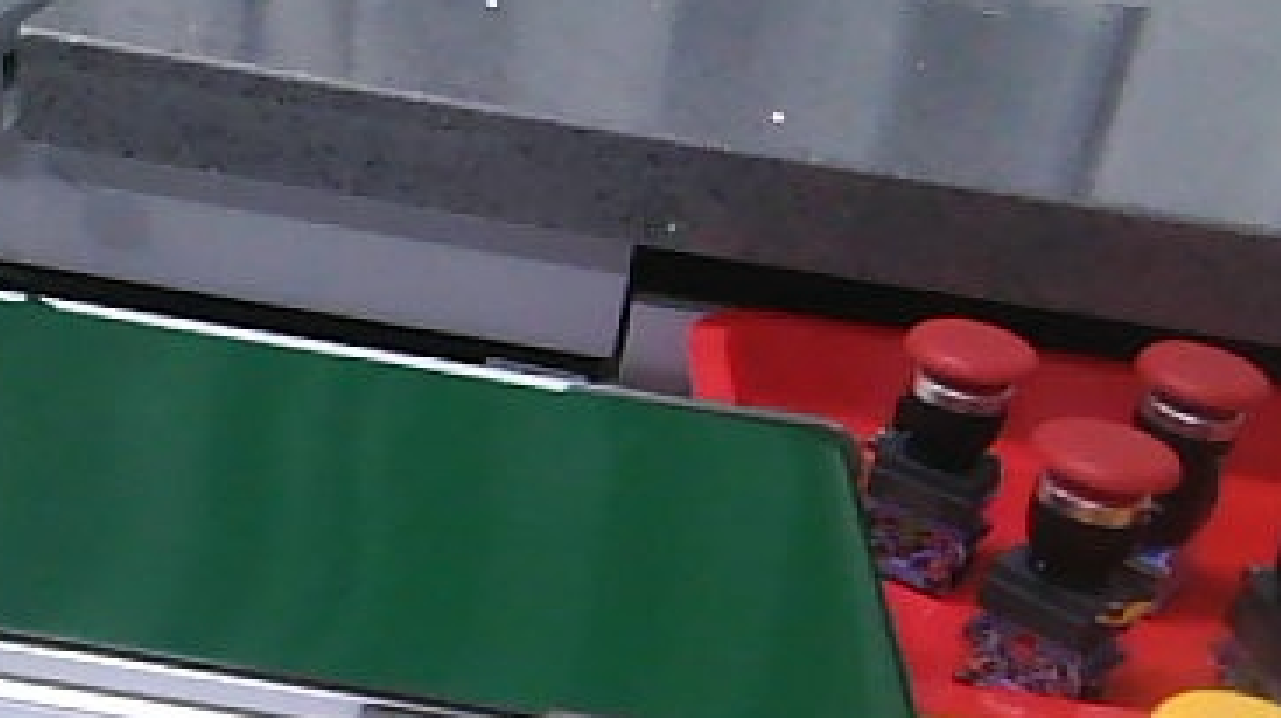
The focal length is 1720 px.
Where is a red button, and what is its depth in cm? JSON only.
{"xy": [1104, 460], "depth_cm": 43.9}
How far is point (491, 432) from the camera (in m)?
0.425
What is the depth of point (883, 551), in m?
0.526
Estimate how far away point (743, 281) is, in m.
0.625
